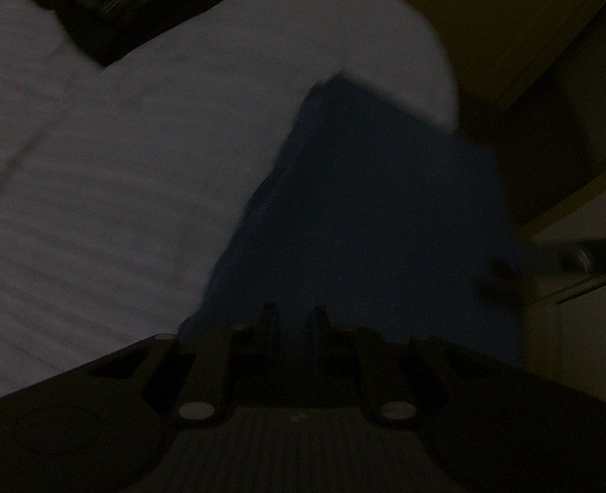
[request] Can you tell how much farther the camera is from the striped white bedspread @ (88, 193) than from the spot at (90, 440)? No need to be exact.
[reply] 159 mm
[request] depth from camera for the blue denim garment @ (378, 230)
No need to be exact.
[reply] 221 mm
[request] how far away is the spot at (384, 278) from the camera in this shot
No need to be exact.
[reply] 206 mm
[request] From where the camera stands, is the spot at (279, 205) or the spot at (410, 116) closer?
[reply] The spot at (279, 205)
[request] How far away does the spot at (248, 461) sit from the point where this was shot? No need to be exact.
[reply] 50 mm
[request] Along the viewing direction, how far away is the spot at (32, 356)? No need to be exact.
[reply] 158 mm
